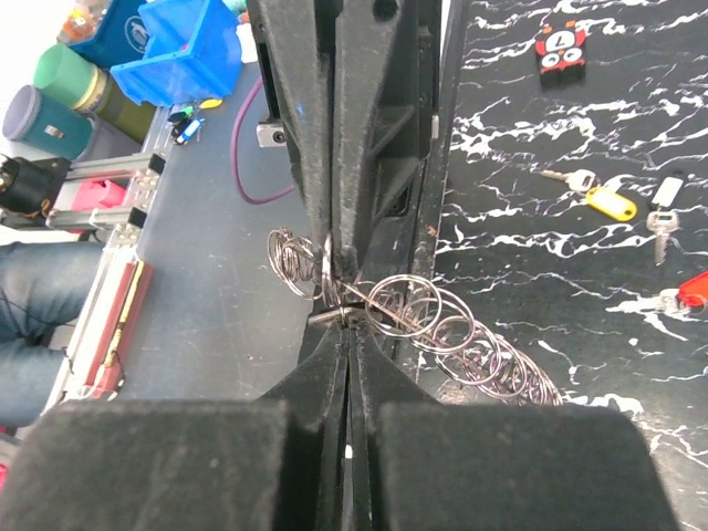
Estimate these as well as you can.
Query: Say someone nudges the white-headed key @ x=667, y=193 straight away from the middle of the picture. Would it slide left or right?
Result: right
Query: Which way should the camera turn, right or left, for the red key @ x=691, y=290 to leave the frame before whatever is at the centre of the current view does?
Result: left
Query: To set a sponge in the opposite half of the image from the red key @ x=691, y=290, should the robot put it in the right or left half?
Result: left
